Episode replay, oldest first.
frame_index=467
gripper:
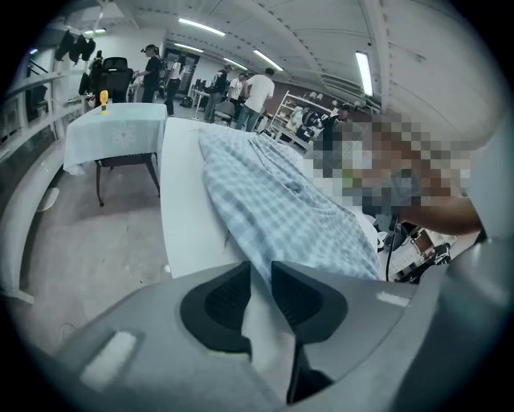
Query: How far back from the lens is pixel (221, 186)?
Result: 16.6 cm
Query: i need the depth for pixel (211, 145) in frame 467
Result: 26.2 cm
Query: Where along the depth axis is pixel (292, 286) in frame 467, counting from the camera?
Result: 8.0 cm
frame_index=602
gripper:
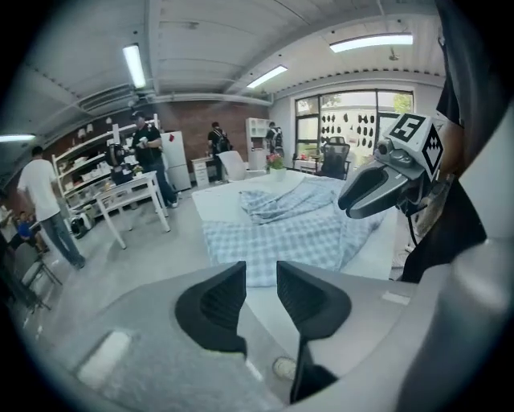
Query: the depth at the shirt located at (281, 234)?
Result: 26.4 cm
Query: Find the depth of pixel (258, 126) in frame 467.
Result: 470.1 cm
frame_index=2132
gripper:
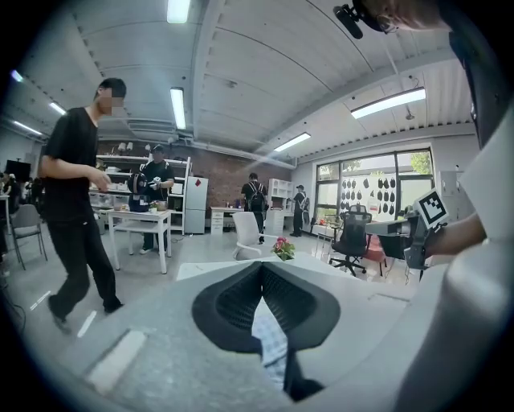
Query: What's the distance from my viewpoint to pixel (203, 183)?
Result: 300.4 cm
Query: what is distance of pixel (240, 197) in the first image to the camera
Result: 16.2 cm
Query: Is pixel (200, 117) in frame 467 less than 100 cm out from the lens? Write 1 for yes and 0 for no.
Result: 0
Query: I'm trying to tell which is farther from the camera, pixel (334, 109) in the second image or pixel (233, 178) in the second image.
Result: Pixel (334, 109) in the second image
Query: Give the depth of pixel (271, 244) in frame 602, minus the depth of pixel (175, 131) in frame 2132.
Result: -232.3 cm
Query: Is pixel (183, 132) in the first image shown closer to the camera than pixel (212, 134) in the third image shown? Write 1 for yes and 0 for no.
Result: 1
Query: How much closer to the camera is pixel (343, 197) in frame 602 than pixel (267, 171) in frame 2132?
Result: 436.4 cm
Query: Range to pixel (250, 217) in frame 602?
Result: 33.7 cm
